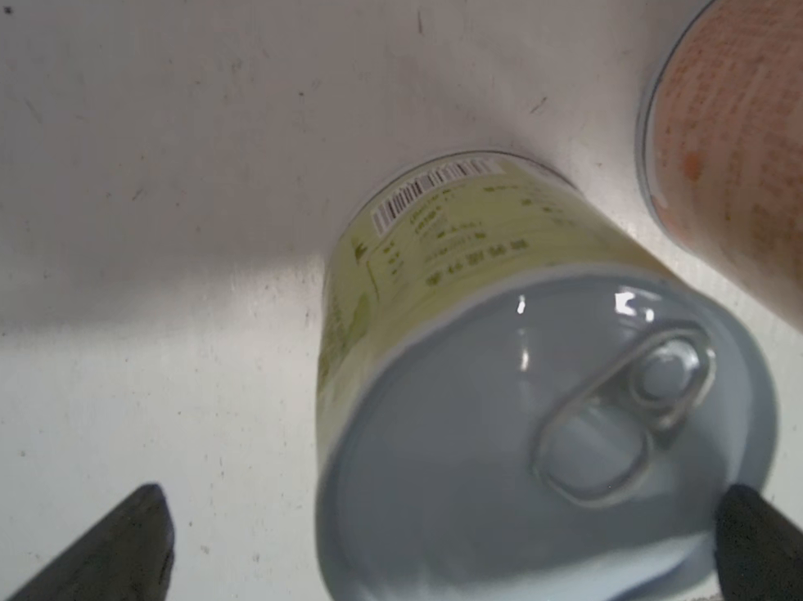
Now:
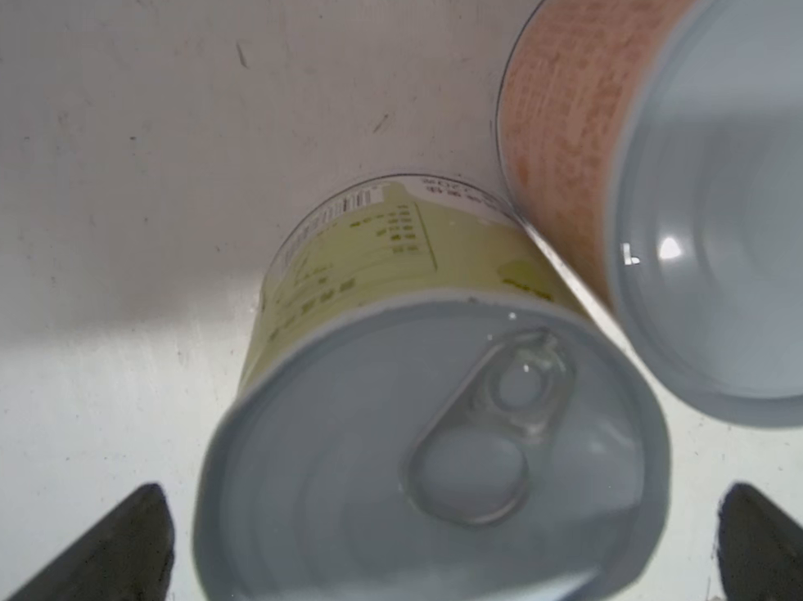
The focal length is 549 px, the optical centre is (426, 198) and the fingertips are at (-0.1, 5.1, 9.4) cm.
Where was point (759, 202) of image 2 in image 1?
out of view
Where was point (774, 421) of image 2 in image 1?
out of view
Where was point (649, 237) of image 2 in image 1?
out of view
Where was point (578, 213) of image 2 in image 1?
[800, 209]
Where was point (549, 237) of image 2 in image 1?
[714, 231]
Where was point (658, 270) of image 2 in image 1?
out of view
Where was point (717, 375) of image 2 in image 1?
out of view
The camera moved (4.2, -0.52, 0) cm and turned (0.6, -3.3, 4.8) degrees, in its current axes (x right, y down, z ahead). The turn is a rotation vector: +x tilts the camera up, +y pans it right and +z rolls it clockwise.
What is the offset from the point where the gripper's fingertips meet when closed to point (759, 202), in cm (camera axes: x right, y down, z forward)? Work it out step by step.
Match in image 1: out of view, so can't triangulate
Depth ≈ 8.0 cm
Right of the camera = (x - centre x) * depth / focal length = (759 - 426) * 8.0 / 549 = 4.9 cm
Down from the camera = (y - centre y) * depth / focal length = (202 - 198) * 8.0 / 549 = 0.1 cm
Offset = (right, down, depth) - fingertips = (4.9, 0.1, 8.0) - (-0.1, 5.1, 9.4) = (5.0, -5.0, -1.4) cm
Between the fingers? no
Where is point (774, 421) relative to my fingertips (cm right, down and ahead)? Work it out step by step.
Match in image 1: out of view, so can't triangulate
Depth ≈ 9.1 cm
Right of the camera ≈ 5.7 cm
Down from the camera ≈ 3.4 cm
Offset = (right, down, depth) - fingertips = (5.7, 3.4, 9.1) - (-0.1, 5.1, 9.4) = (5.8, -1.7, -0.3) cm
Between the fingers? no
